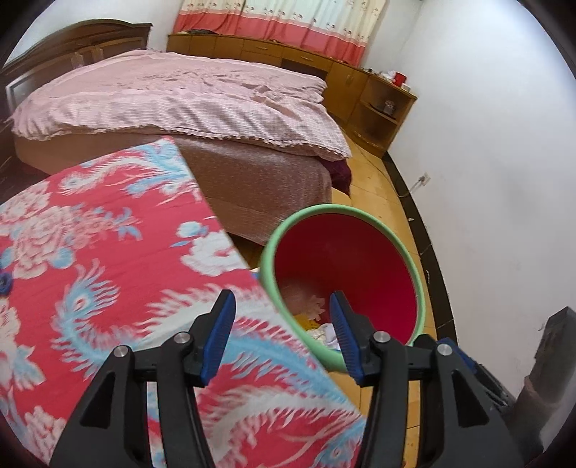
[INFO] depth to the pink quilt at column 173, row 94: 0.593 m
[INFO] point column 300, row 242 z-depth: 0.343 m
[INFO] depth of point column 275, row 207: 0.645 m
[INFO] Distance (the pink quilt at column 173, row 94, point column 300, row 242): 0.717 m
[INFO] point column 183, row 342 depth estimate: 0.071 m
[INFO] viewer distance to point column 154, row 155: 0.285 m
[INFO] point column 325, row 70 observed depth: 2.082 m
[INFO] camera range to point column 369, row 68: 2.180 m
